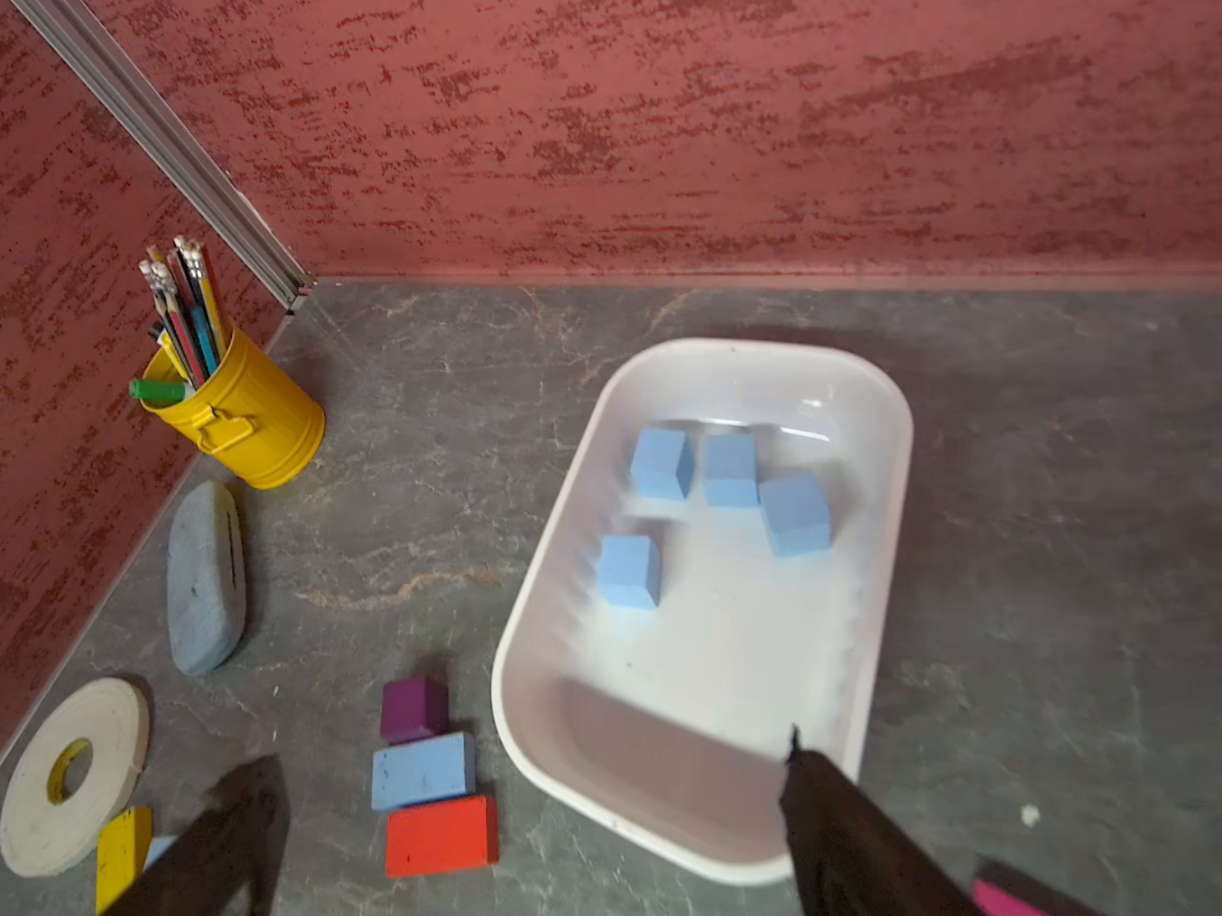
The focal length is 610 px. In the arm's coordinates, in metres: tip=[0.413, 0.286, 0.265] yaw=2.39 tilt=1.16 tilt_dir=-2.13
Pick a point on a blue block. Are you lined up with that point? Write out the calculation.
Blue block: pixel (421, 771)
Where the gripper would land, going straight down: (745, 899)
Error right in the picture ≈ -0.164 m
Error up in the picture ≈ 0.057 m
Picture right, in the arm's axes = (cos(yaw), sin(yaw)) = (cos(2.39), sin(2.39)) = (-0.731, 0.683)
Picture up, in the arm's axes = (-sin(yaw), cos(yaw)) = (-0.683, -0.731)
Move = error right × picture right + error up × picture up = -0.164 × (-0.731, 0.683) + 0.057 × (-0.683, -0.731) = (0.081, -0.154) m
Target = tip + move = (0.413, 0.286) + (0.081, -0.154) = (0.494, 0.132) m
Distance to move = √(0.081² + (-0.154)²) = 0.174 m
Lined up (within 0.02 m)? 0.174 ≥ 0.02, so no
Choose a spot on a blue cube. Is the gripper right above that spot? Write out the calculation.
Blue cube: pixel (632, 553)
Where the gripper would land, going straight down: (745, 899)
Error right in the picture ≈ -0.027 m
Error up in the picture ≈ 0.150 m
Picture right, in the arm's axes = (cos(yaw), sin(yaw)) = (cos(2.39), sin(2.39)) = (-0.731, 0.683)
Picture up, in the arm's axes = (-sin(yaw), cos(yaw)) = (-0.683, -0.731)
Move = error right × picture right + error up × picture up = -0.027 × (-0.731, 0.683) + 0.150 × (-0.683, -0.731) = (-0.083, -0.128) m
Target = tip + move = (0.413, 0.286) + (-0.083, -0.128) = (0.330, 0.158) m
Distance to move = √((-0.083)² + (-0.128)²) = 0.153 m
Lined up (within 0.02 m)? 0.153 ≥ 0.02, so no
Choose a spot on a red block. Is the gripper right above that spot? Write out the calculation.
Red block: pixel (439, 835)
Where the gripper would land, going straight down: (745, 899)
Error right in the picture ≈ -0.150 m
Error up in the picture ≈ 0.028 m
Picture right, in the arm's axes = (cos(yaw), sin(yaw)) = (cos(2.39), sin(2.39)) = (-0.731, 0.683)
Picture up, in the arm's axes = (-sin(yaw), cos(yaw)) = (-0.683, -0.731)
Move = error right × picture right + error up × picture up = -0.150 × (-0.731, 0.683) + 0.028 × (-0.683, -0.731) = (0.091, -0.123) m
Target = tip + move = (0.413, 0.286) + (0.091, -0.123) = (0.504, 0.163) m
Distance to move = √(0.091² + (-0.123)²) = 0.153 m
Lined up (within 0.02 m)? 0.153 ≥ 0.02, so no
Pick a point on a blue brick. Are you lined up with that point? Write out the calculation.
Blue brick: pixel (728, 451)
Where the gripper would land, going straight down: (745, 899)
Error right in the picture ≈ 0.036 m, ignoring height (the point only appears left of the landing spot because of the viewpoint)
Error up in the picture ≈ 0.200 m
Picture right, in the arm's axes = (cos(yaw), sin(yaw)) = (cos(2.39), sin(2.39)) = (-0.731, 0.683)
Picture up, in the arm's axes = (-sin(yaw), cos(yaw)) = (-0.683, -0.731)
Move = error right × picture right + error up × picture up = 0.036 × (-0.731, 0.683) + 0.200 × (-0.683, -0.731) = (-0.163, -0.122) m
Target = tip + move = (0.413, 0.286) + (-0.163, -0.122) = (0.250, 0.164) m
Distance to move = √((-0.163)² + (-0.122)²) = 0.204 m
Lined up (within 0.02 m)? 0.204 ≥ 0.02, so no
